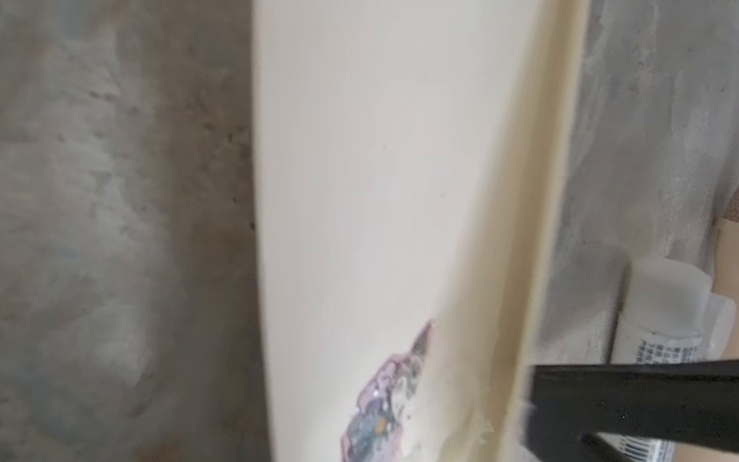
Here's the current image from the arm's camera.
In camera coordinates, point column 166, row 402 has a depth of 0.08 meters.
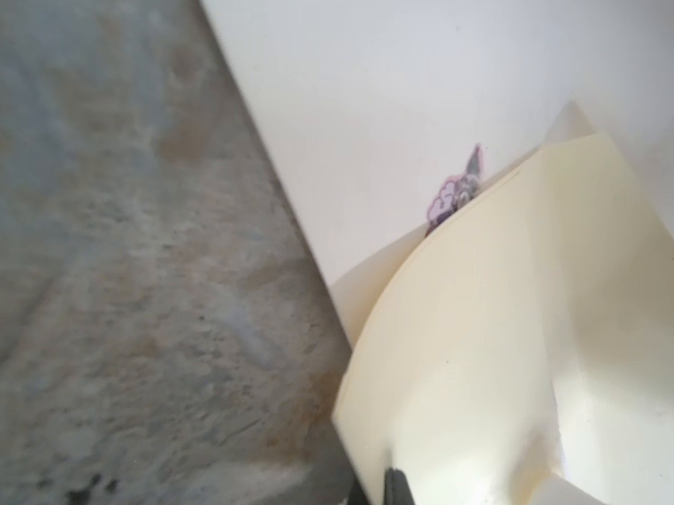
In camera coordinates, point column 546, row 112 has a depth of 0.10 meters.
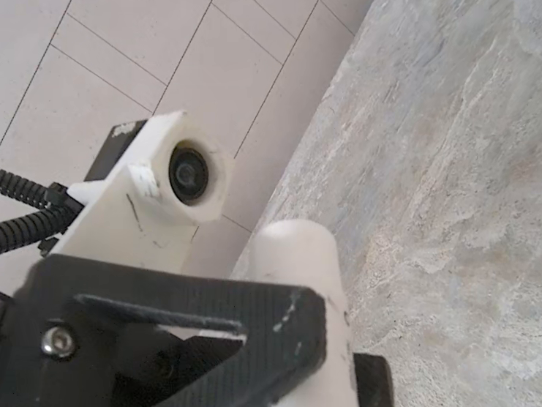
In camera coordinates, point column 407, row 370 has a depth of 0.38 meters.
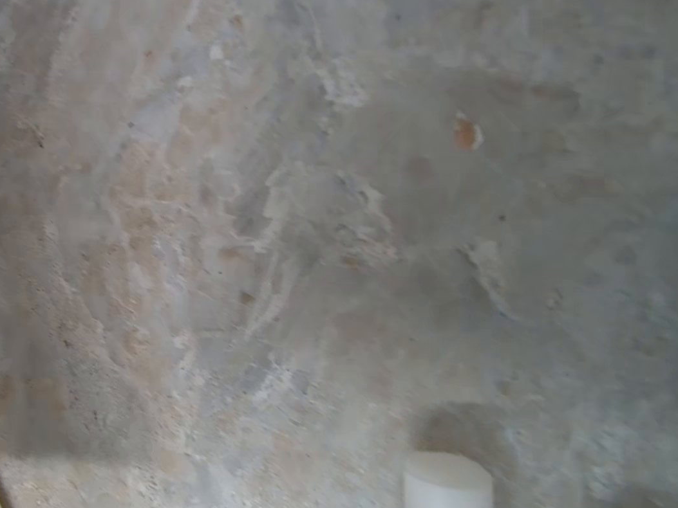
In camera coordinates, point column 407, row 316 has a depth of 0.16 meters.
